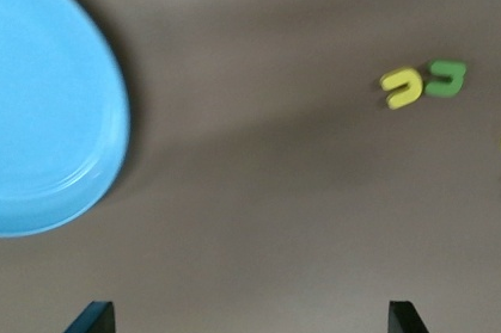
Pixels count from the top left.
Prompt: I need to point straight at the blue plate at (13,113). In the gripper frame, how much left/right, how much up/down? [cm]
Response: Shift 16.7 centimetres to the left and 6.5 centimetres up.

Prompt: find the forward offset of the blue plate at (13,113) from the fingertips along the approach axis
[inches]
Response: Estimated 5.7 inches.

